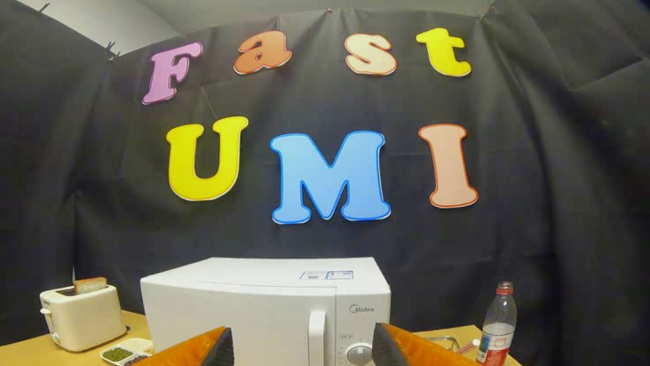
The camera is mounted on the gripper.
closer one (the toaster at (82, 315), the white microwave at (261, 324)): the white microwave
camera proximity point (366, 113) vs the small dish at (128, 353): the small dish at (128, 353)
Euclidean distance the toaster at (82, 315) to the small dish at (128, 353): 5.7 inches
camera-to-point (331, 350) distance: 13.0 inches
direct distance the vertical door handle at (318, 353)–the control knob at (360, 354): 2.3 inches
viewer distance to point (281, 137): 35.1 inches
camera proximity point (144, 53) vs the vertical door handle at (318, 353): the vertical door handle at (318, 353)
